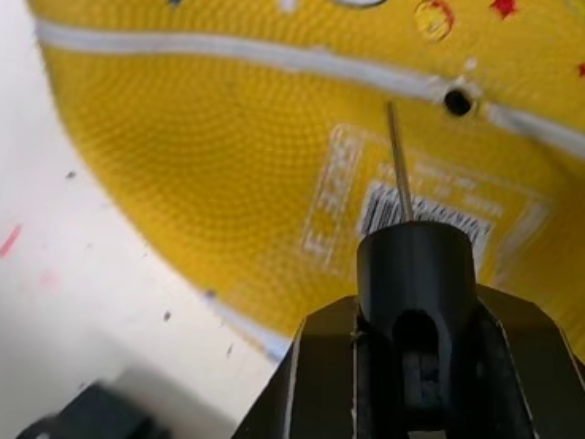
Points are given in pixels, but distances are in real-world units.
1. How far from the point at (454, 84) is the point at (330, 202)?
3.7 centimeters
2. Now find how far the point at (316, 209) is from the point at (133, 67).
4.8 centimeters
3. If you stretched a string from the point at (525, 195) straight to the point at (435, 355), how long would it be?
6.0 centimeters
